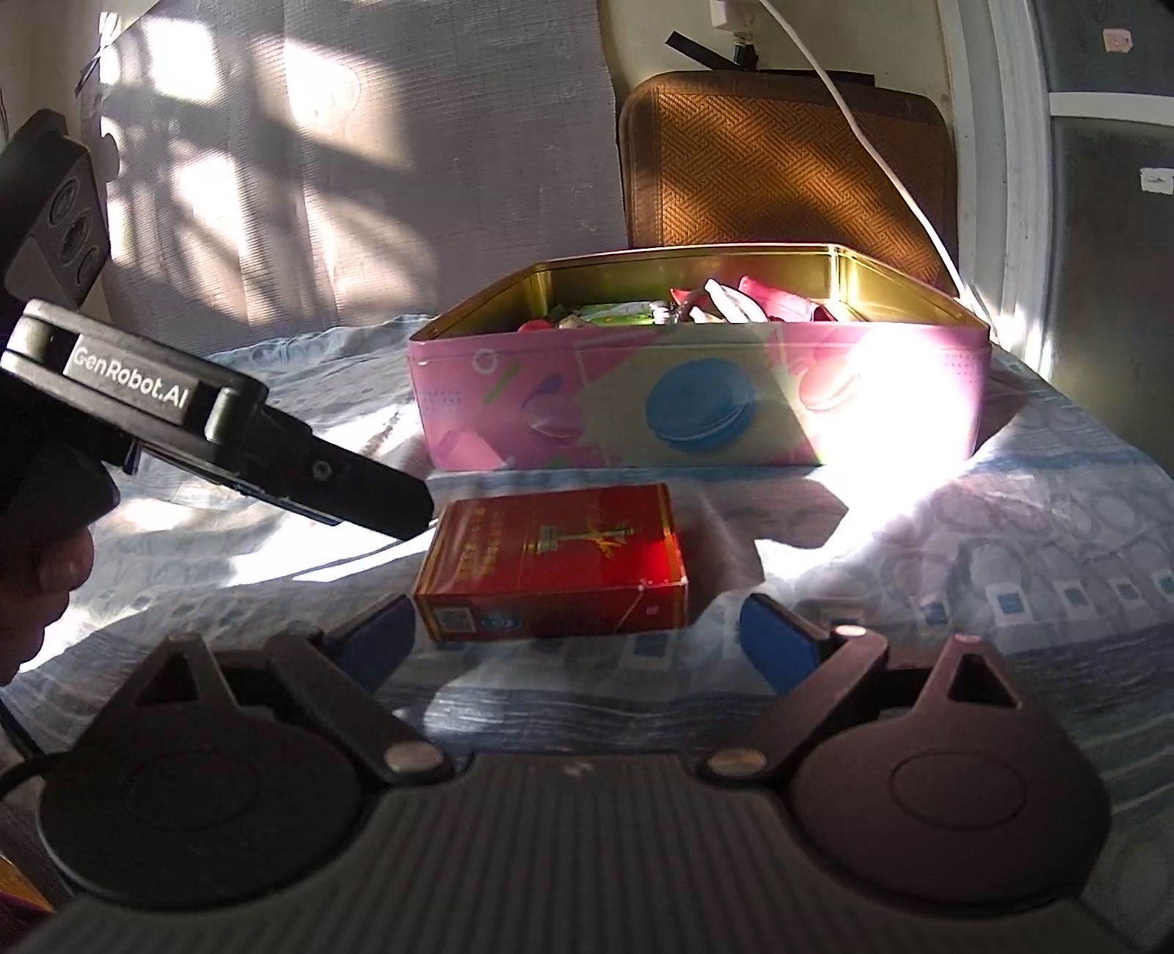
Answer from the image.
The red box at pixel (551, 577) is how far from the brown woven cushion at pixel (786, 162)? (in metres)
About 0.482 m, straight-line.
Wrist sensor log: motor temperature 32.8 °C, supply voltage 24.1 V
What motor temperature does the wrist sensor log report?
32.8 °C
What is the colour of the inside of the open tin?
Gold
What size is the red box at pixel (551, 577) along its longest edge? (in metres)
around 0.088 m
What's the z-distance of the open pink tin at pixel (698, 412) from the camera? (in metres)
0.245 m from the camera.
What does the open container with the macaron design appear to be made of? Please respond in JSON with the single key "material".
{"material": "metal"}
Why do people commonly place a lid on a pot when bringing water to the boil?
A lid traps heat, so the water boils sooner.
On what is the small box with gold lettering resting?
A patterned cloth
